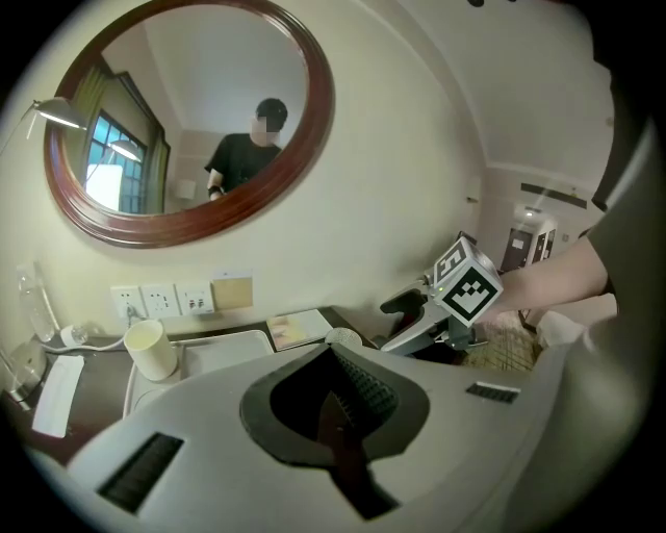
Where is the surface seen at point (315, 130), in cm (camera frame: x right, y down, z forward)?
(-3.5, -36.1, 35.3)

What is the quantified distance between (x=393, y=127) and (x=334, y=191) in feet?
1.385

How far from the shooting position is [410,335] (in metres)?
0.193

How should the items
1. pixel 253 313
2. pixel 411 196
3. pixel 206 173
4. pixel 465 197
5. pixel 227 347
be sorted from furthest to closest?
1. pixel 465 197
2. pixel 411 196
3. pixel 253 313
4. pixel 227 347
5. pixel 206 173

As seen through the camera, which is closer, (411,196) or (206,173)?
(206,173)

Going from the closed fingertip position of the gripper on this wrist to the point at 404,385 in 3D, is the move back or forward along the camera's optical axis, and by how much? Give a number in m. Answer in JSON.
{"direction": "back", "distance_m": 0.055}

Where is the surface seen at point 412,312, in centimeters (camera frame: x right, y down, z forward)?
(16.1, 9.6, 27.3)

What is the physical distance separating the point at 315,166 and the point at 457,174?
1.413 m

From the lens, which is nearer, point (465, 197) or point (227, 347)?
point (227, 347)

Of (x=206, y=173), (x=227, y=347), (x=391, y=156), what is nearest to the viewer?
(x=206, y=173)

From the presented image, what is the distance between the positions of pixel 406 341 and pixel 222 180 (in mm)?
459

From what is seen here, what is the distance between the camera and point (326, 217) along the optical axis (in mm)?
479

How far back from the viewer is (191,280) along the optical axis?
316 mm

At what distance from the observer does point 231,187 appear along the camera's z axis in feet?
0.977

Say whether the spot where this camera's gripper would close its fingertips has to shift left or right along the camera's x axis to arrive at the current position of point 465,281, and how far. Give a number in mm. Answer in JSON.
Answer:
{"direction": "right", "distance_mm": 145}

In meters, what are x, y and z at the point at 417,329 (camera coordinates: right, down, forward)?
(0.122, 0.091, 0.189)

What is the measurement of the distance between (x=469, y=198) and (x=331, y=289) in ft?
7.012

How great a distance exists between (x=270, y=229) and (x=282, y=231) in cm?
3.5

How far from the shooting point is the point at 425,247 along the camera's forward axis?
38.18 inches

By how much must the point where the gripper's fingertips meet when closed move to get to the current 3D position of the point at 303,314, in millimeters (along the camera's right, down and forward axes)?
(-90, 116, 385)

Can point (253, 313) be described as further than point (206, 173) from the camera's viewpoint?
Yes

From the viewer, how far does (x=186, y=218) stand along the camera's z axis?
25.9cm

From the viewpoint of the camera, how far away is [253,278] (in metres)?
0.409

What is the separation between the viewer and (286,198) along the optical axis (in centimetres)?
39.4

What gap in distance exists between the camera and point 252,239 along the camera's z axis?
378 millimetres

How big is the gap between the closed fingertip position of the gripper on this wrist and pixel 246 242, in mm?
356

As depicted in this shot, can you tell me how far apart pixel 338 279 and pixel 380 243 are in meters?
0.253
